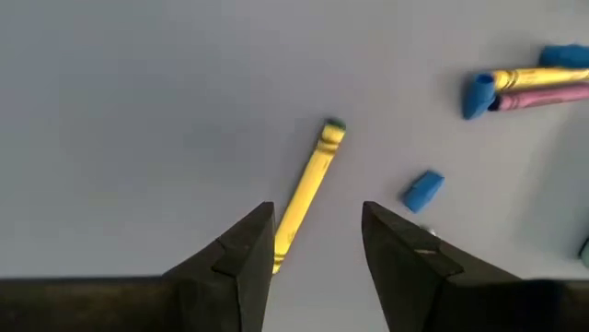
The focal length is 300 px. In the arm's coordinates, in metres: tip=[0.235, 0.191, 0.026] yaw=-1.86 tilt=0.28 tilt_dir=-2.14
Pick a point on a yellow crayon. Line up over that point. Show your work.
Yellow crayon: at (334, 129)
Spot straight below the gripper: (302, 183)
Offset right in the image ≈ 0.014 m
Offset up in the image ≈ 0.023 m
Image right, in the arm's axes = (cos(yaw), sin(yaw)) = (cos(-1.86), sin(-1.86)) = (-0.285, -0.958)
Image up, in the arm's axes = (-sin(yaw), cos(yaw)) = (0.958, -0.285)
Move = offset right * image right + offset up * image up = 0.014 * (-0.285, -0.958) + 0.023 * (0.958, -0.285) = (0.018, -0.020) m
Target = tip + move = (0.235, 0.191) + (0.018, -0.020) = (0.253, 0.171) m
Length of the move = sqrt(0.018^2 + (-0.020)^2) = 0.027 m
Lined up to begin with (within 0.02 m)? 0.027 >= 0.02, so no
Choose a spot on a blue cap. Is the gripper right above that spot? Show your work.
Blue cap: at (420, 194)
Spot straight below the gripper: (302, 183)
Offset right in the image ≈ 0.066 m
Offset up in the image ≈ -0.017 m
Image right, in the arm's axes = (cos(yaw), sin(yaw)) = (cos(-1.86), sin(-1.86)) = (-0.285, -0.958)
Image up, in the arm's axes = (-sin(yaw), cos(yaw)) = (0.958, -0.285)
Move = offset right * image right + offset up * image up = 0.066 * (-0.285, -0.958) + (-0.017) * (0.958, -0.285) = (-0.035, -0.058) m
Target = tip + move = (0.235, 0.191) + (-0.035, -0.058) = (0.200, 0.133) m
Length of the move = sqrt((-0.035)^2 + (-0.058)^2) = 0.068 m
Lined up (within 0.02 m)? 0.068 >= 0.02, so no
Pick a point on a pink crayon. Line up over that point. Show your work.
Pink crayon: at (520, 100)
Spot straight below the gripper: (302, 183)
Offset right in the image ≈ 0.117 m
Offset up in the image ≈ 0.028 m
Image right, in the arm's axes = (cos(yaw), sin(yaw)) = (cos(-1.86), sin(-1.86)) = (-0.285, -0.958)
Image up, in the arm's axes = (-sin(yaw), cos(yaw)) = (0.958, -0.285)
Move = offset right * image right + offset up * image up = 0.117 * (-0.285, -0.958) + 0.028 * (0.958, -0.285) = (-0.007, -0.120) m
Target = tip + move = (0.235, 0.191) + (-0.007, -0.120) = (0.228, 0.071) m
Length of the move = sqrt((-0.007)^2 + (-0.120)^2) = 0.120 m
Lined up to begin with (within 0.02 m)? 0.120 >= 0.02, so no
